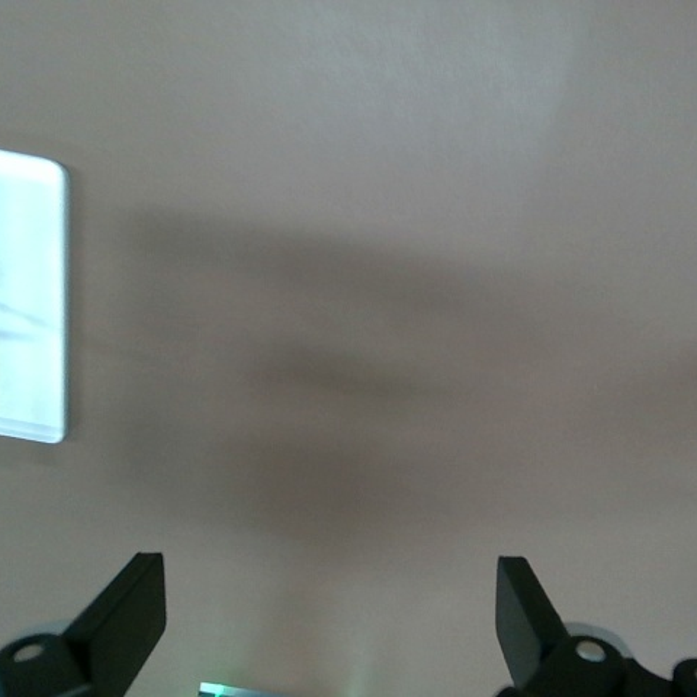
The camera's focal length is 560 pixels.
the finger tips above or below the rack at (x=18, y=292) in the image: Below.
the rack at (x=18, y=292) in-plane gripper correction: Left 27.0 cm, then up 8.7 cm.
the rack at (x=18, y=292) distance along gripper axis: 28.8 cm.
